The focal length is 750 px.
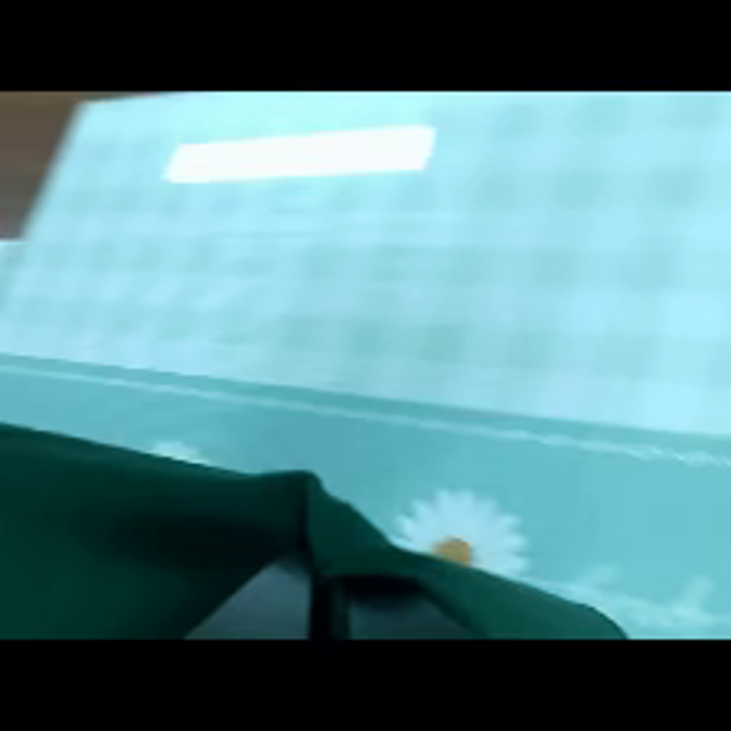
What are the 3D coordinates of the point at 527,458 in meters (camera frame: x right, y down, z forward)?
(0.168, 0.041, 0.600)

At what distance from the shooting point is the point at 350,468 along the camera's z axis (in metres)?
0.67

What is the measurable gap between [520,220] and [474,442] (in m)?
0.21

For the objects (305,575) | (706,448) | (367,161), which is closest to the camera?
(305,575)

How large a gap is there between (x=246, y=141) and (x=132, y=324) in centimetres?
24.7

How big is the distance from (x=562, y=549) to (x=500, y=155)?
37.2 cm

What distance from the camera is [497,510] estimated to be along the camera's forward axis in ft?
1.96

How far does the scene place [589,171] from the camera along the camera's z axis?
2.161 ft

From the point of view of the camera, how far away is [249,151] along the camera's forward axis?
85.0cm

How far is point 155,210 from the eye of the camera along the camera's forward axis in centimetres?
88.9

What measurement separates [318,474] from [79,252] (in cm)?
45.9

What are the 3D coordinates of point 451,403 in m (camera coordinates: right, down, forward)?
(0.116, -0.004, 0.645)

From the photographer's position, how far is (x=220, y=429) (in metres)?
0.75

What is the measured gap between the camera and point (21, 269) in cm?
96.5

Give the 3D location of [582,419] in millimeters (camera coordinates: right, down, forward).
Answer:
(209, 9, 591)

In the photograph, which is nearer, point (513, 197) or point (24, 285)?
point (513, 197)

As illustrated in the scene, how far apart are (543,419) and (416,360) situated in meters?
0.13

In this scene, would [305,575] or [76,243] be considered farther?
[76,243]

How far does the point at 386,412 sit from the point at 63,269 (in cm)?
49.0

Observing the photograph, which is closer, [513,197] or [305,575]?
[305,575]

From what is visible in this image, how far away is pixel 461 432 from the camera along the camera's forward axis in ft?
2.08

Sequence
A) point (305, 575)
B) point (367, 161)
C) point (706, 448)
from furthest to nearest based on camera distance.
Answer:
point (367, 161), point (706, 448), point (305, 575)

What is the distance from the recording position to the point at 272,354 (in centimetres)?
74.6
